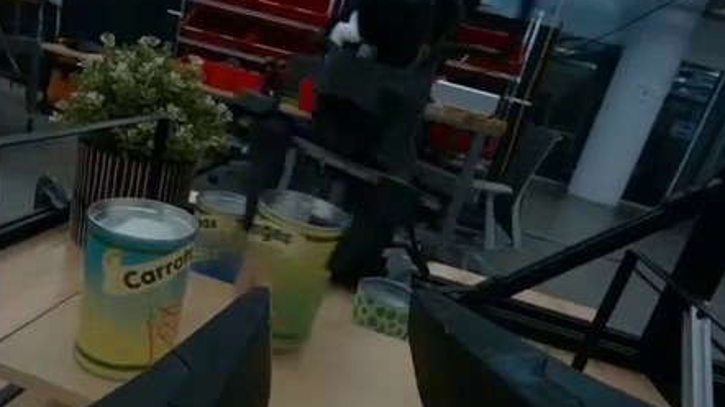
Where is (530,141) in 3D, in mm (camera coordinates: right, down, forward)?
(921, -339, 3087)

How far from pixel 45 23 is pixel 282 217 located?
408.0 centimetres

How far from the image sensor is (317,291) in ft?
1.271

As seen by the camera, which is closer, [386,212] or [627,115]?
[386,212]

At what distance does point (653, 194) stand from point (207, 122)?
195.18 inches

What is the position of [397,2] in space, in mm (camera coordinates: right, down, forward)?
(22, -135, 368)

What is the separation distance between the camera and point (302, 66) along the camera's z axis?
3021 millimetres

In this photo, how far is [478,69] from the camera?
3.349m

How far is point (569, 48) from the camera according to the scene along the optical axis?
4.420m

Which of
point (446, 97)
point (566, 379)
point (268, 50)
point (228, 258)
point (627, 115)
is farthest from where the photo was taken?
point (627, 115)

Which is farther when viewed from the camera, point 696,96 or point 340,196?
point 696,96

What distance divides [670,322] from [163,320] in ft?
1.935

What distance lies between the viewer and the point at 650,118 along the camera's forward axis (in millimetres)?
4467

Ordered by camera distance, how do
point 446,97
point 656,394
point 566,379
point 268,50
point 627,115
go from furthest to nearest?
point 627,115, point 268,50, point 446,97, point 656,394, point 566,379

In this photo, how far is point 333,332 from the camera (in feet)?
1.490

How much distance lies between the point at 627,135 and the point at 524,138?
1.798 meters

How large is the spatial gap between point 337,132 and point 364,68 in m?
0.059

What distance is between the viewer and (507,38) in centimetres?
347.5

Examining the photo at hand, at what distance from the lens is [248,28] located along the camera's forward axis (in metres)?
3.455

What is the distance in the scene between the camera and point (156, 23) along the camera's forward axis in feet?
11.987

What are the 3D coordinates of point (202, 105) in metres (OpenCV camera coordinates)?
(-0.177, -0.108, 0.575)

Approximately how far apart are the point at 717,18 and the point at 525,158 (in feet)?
8.721

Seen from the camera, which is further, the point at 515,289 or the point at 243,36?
the point at 243,36
